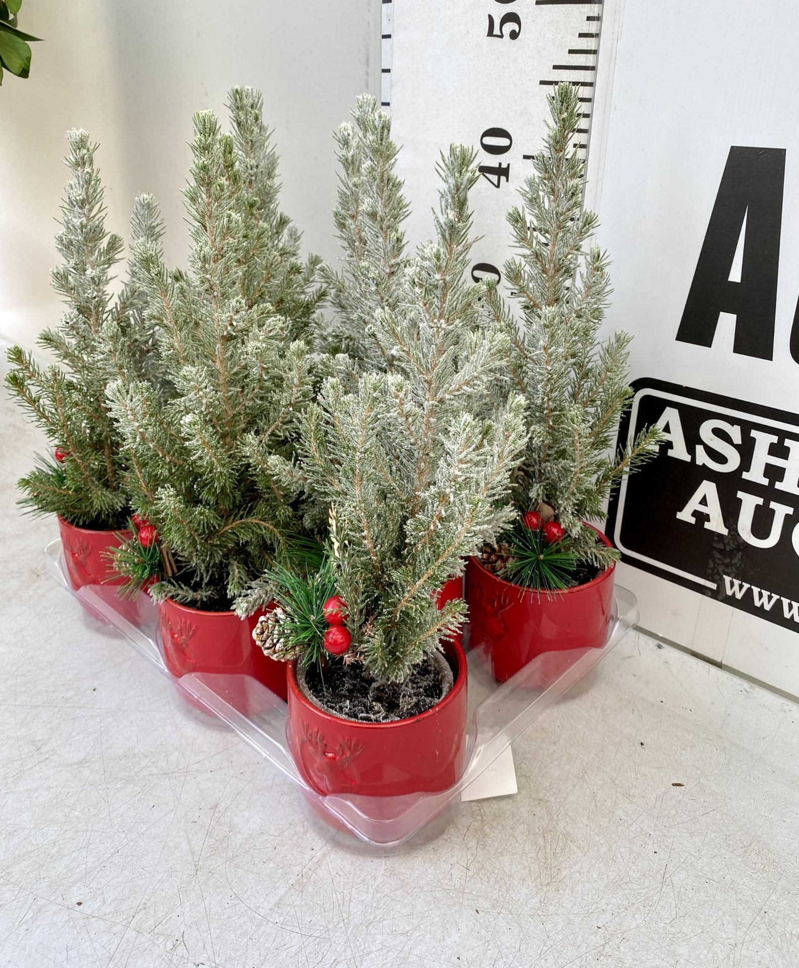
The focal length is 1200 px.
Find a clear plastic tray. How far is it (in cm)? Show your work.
Location: (272, 714)
Endpoints: (49, 573), (524, 728)
Apparent size = √((524 − 49)² + (728 − 573)²) = 500 px
Physical size ≈ 32.2 cm
Depth = focal length × physical size ÷ apparent size = 1200 × 32.2 ÷ 500 = 77.3 cm
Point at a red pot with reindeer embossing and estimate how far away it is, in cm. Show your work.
Location: (383, 743)
Endpoints: (298, 769), (465, 707)
Apparent size = √((465 − 298)² + (769 − 707)²) = 178 px
Physical size ≈ 10.2 cm
Depth = focal length × physical size ÷ apparent size = 1200 × 10.2 ÷ 178 = 68.8 cm
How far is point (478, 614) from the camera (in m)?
0.828
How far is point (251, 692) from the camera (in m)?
0.785
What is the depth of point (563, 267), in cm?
77.1
